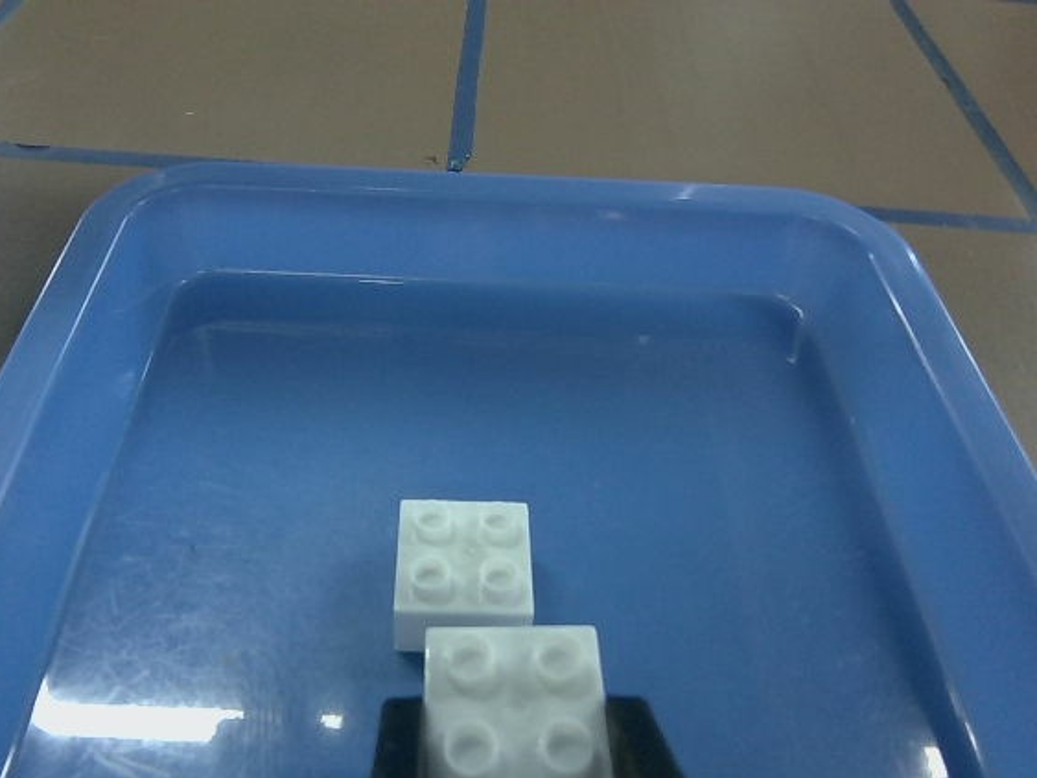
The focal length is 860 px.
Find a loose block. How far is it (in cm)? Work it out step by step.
Position in the image: (463, 570)
Endpoints: (396, 576), (531, 576)
Size in the image = 531 - 396 = 135 px
Real size ≈ 3.1 cm
Depth = focal length · real size / size in the image = 860 · 3.1 / 135 = 19.7 cm
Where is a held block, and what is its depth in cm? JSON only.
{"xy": [516, 725], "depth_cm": 14.7}
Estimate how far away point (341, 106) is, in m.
0.39
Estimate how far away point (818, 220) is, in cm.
28.5
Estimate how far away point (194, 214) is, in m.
0.29
